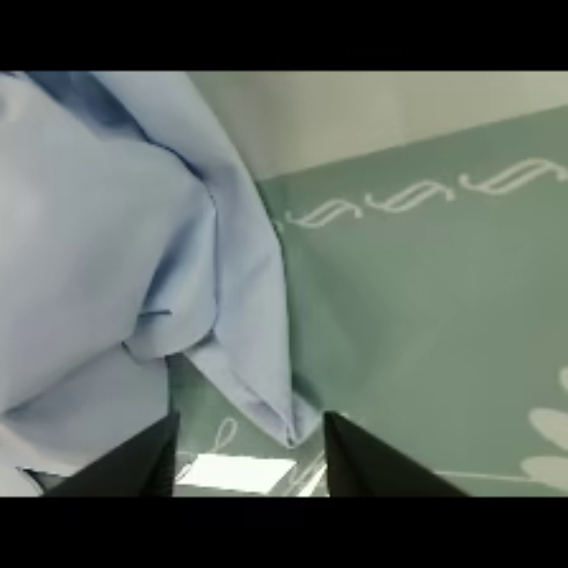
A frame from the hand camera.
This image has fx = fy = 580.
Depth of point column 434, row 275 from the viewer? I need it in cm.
Approximately 22.3 cm.

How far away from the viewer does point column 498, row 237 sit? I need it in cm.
Approximately 20.6 cm.

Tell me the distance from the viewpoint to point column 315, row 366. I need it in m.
Approximately 0.268 m.

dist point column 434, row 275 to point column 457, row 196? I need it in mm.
Approximately 31 mm.

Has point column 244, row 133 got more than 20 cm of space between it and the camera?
Yes.

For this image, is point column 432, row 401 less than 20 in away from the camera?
Yes.

